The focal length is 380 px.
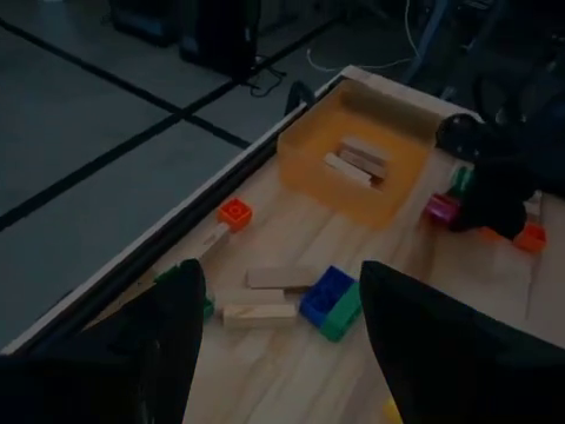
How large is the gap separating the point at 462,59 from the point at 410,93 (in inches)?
99.90

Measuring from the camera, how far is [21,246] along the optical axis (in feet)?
4.383

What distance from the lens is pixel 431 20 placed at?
8.836ft

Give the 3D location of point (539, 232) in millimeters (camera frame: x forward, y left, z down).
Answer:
(540, -347, 28)

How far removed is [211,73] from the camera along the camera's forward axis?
245.1 cm

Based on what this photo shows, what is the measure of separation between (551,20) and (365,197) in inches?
111.67

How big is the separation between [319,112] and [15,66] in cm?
236.7

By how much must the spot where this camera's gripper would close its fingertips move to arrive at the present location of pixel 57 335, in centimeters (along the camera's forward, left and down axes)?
(22.3, 20.9, 9.3)

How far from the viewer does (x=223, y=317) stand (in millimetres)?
390

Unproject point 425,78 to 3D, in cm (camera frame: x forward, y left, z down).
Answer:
(280.8, -101.7, -95.6)

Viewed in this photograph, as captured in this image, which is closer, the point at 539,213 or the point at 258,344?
the point at 258,344

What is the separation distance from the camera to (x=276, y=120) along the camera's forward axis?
2190 mm

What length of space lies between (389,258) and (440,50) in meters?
3.018

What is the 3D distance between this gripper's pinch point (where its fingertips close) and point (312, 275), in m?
0.330

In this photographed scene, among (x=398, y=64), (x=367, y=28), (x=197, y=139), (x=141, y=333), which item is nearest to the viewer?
(x=141, y=333)

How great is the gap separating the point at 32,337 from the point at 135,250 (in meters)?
0.128

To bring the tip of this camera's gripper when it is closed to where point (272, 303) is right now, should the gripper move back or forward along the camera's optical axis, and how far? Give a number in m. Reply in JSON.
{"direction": "forward", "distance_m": 0.290}

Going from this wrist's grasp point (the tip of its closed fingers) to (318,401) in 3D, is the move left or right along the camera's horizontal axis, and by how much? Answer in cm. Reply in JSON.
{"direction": "right", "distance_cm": 3.1}

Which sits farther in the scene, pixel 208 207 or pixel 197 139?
pixel 197 139

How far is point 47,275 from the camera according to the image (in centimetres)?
127.9

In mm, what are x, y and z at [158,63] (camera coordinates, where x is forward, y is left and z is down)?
(2445, 817, -978)

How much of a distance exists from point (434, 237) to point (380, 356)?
1.551 feet

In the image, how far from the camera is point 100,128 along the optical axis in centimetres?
188.4

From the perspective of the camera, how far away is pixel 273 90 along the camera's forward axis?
2.426 metres

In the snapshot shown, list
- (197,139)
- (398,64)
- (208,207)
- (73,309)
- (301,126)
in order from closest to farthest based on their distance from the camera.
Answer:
(73,309) < (208,207) < (301,126) < (197,139) < (398,64)

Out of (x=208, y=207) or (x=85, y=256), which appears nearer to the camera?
(x=208, y=207)

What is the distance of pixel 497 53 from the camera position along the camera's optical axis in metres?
2.737
